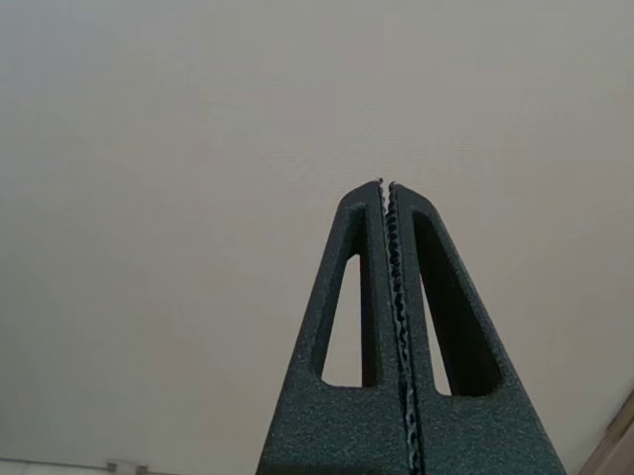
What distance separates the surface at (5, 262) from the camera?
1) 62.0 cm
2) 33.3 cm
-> 1
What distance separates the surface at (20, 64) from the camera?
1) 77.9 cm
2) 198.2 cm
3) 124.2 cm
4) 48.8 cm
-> 4
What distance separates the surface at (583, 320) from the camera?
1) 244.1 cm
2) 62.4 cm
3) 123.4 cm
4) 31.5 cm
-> 2
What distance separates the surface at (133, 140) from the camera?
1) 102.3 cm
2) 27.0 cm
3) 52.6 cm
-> 3
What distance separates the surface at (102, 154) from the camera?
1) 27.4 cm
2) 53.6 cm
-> 2
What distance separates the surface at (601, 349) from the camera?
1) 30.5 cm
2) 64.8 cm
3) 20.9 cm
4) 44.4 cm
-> 2
